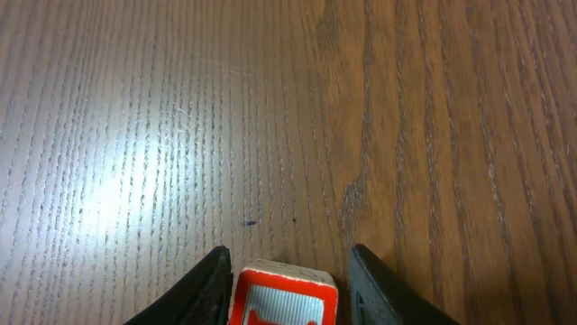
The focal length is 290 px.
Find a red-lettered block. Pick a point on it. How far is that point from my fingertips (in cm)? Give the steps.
Where the fingertips would meet: pixel (285, 268), depth ≈ 9.5 cm
Red-lettered block: pixel (287, 293), depth ≈ 9.1 cm
Ahead = object depth − fingertip depth = 9.1 − 9.5 = -0.4 cm
Right of the fingertips ≈ 0.1 cm
Down from the fingertips ≈ 0.7 cm
Total distance = √(ahead² + right² + down²) = √((-0.4)² + 0.1² + 0.7²) = 0.8 cm
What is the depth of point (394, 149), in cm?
12.2
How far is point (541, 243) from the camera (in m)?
0.110
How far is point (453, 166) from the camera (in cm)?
11.9
